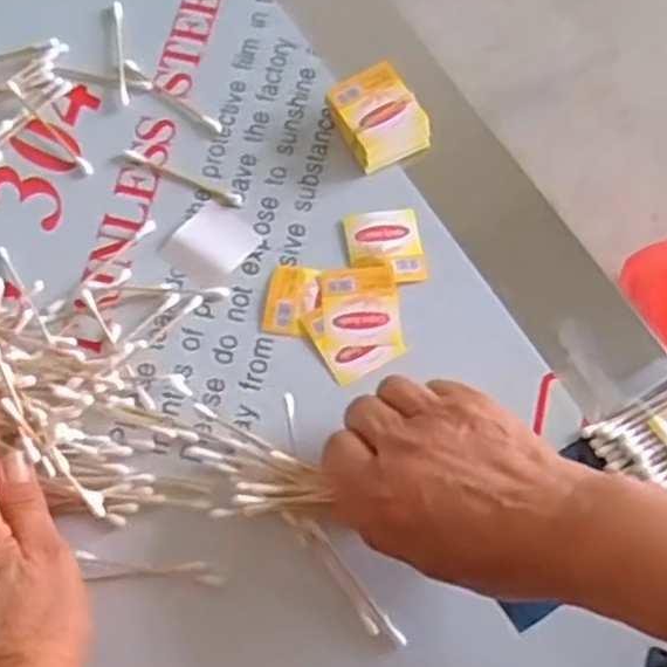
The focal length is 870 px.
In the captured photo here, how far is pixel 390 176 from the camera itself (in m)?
0.485

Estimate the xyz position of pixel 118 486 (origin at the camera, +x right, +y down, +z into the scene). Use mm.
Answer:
(-102, 73, 412)

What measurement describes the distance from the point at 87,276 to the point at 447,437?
0.216 metres

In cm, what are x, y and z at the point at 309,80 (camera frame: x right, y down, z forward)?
(-1.4, -14.5, 51.2)

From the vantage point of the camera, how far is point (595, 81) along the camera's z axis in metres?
1.043

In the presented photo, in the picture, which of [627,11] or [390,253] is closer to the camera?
[390,253]

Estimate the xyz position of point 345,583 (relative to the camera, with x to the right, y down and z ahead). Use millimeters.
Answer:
(6, 117, 403)

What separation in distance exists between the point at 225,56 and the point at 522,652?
36.4 cm

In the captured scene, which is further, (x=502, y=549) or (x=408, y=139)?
(x=408, y=139)

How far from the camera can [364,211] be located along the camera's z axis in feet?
1.571

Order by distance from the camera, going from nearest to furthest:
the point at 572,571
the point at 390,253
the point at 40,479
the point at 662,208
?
the point at 572,571
the point at 40,479
the point at 390,253
the point at 662,208

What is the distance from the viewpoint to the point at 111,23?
0.524 m

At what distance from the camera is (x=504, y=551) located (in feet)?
1.129

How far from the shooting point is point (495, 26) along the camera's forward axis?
108.1 centimetres

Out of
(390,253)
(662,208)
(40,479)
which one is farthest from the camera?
(662,208)

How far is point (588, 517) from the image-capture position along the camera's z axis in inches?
13.16

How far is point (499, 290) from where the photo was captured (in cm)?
46.3

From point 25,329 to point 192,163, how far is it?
13.0cm

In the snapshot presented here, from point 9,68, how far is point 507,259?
30.1cm

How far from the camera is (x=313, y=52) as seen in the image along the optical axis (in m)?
0.520

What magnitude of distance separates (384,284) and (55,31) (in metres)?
0.249

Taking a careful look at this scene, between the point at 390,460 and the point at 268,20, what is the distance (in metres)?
0.294

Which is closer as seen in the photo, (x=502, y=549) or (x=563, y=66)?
(x=502, y=549)
